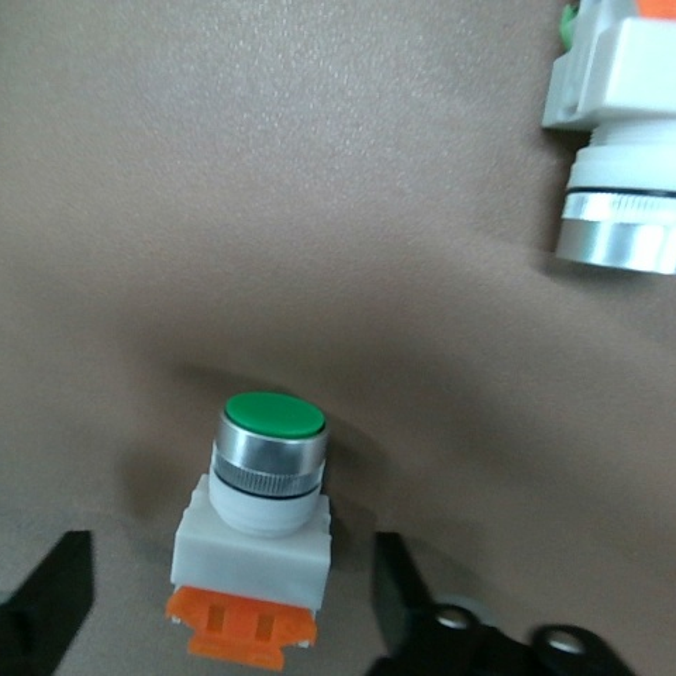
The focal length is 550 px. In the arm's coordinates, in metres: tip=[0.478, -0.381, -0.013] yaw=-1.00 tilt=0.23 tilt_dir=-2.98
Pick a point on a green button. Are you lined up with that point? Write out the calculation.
Green button: pixel (255, 541)
Spot straight below the gripper: (233, 550)
Error right in the picture ≈ 0.010 m
Error up in the picture ≈ 0.025 m
Picture right, in the arm's axes = (cos(yaw), sin(yaw)) = (cos(-1.00), sin(-1.00)) = (0.540, -0.841)
Picture up, in the arm's axes = (-sin(yaw), cos(yaw)) = (0.841, 0.540)
Move = error right · picture right + error up · picture up = 0.010 · (0.540, -0.841) + 0.025 · (0.841, 0.540) = (0.026, 0.005) m
Target = tip + move = (0.478, -0.381) + (0.026, 0.005) = (0.504, -0.376) m
Length of the move = √(0.026² + 0.005²) = 0.026 m
Lined up (within 0.02 m)? 0.026 ≥ 0.02, so no
